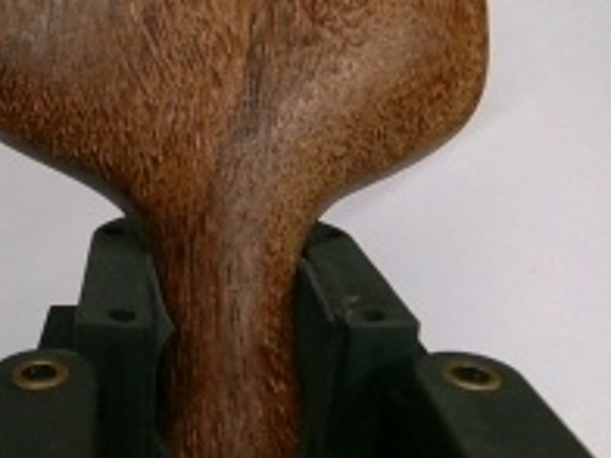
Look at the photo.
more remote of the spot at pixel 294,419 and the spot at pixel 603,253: the spot at pixel 603,253
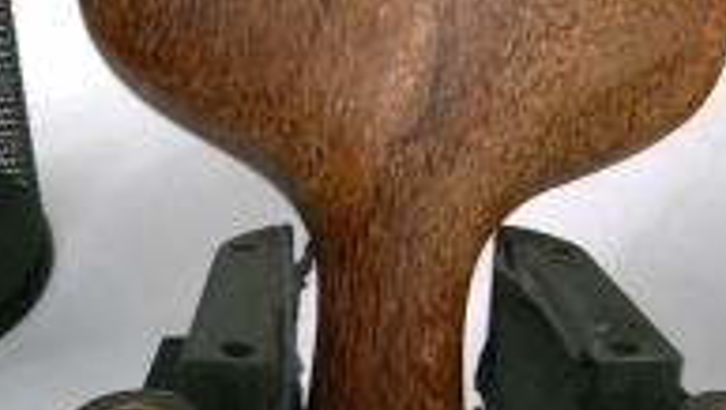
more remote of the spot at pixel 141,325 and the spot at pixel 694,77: the spot at pixel 141,325
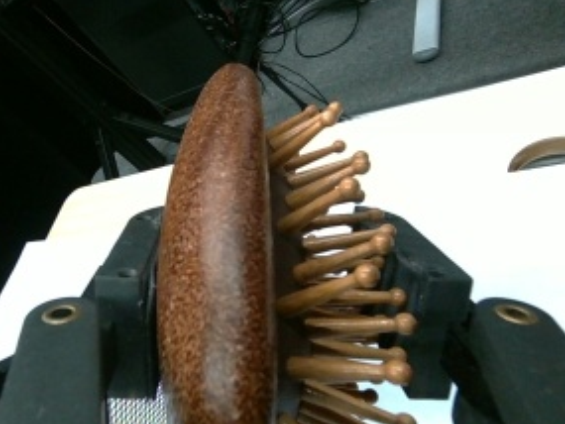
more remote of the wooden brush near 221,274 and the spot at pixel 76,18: the spot at pixel 76,18
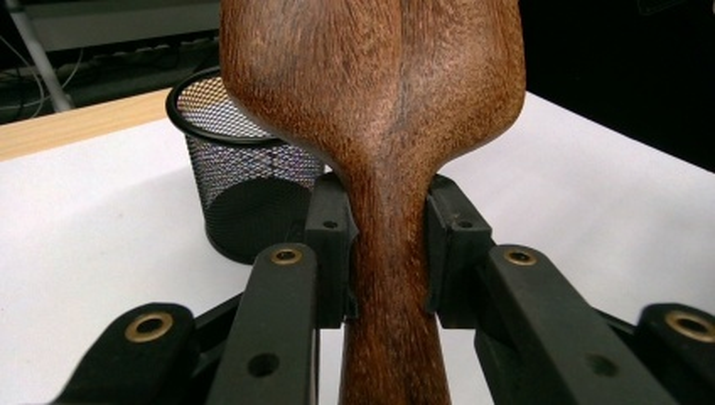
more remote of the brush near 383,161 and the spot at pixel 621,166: the spot at pixel 621,166
